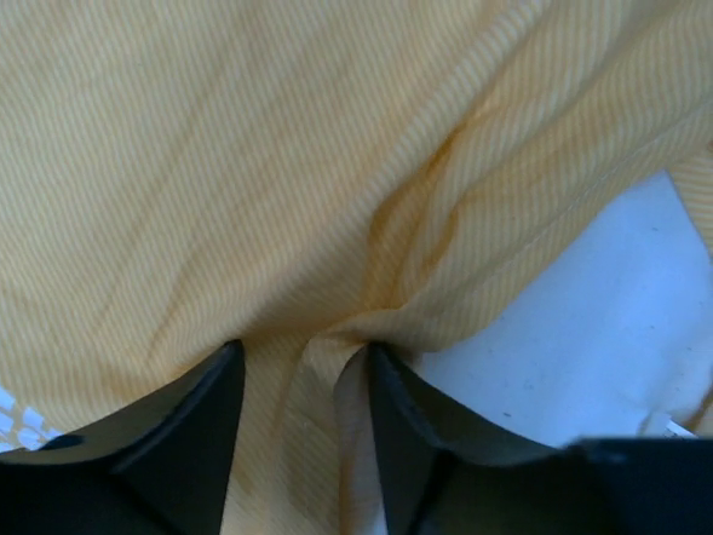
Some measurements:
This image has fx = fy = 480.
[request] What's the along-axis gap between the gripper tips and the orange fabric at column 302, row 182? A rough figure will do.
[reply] Roughly 1 inch.
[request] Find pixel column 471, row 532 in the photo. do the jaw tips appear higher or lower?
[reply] In the photo, the jaw tips appear higher than pixel column 471, row 532.
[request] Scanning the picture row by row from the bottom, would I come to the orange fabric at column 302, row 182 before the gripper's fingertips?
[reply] No.
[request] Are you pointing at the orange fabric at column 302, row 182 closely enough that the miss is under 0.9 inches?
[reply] No.
